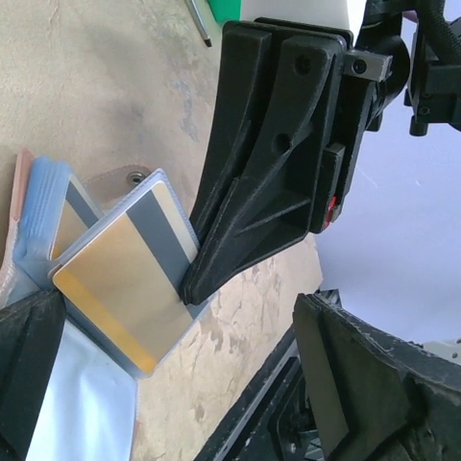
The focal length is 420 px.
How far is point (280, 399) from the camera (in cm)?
44.0
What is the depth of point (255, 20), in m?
0.190
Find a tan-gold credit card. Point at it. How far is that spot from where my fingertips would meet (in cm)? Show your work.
Where the fingertips would meet: pixel (177, 301), depth: about 14.8 cm
Tan-gold credit card: pixel (117, 274), depth: about 15.8 cm
Forward = object depth - fingertip depth = 15.8 - 14.8 = 1.0 cm
Right of the fingertips: about -2.3 cm
Down from the fingertips: about -0.9 cm
Total distance = sqrt(forward^2 + right^2 + down^2) = sqrt(1.0^2 + (-2.3)^2 + (-0.9)^2) = 2.7 cm
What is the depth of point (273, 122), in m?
0.179
